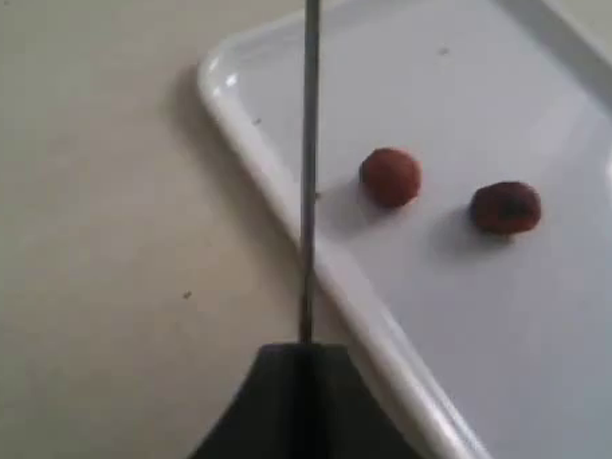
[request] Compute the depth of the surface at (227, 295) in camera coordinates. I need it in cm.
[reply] Approx. 27 cm.
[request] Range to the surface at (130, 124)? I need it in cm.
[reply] Approx. 31 cm.
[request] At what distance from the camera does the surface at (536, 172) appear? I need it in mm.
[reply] Approx. 309 mm.
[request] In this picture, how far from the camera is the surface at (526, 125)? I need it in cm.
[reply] Approx. 32 cm.
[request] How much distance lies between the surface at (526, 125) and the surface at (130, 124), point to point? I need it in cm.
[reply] Approx. 19 cm.
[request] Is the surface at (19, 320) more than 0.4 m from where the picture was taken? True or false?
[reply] False.
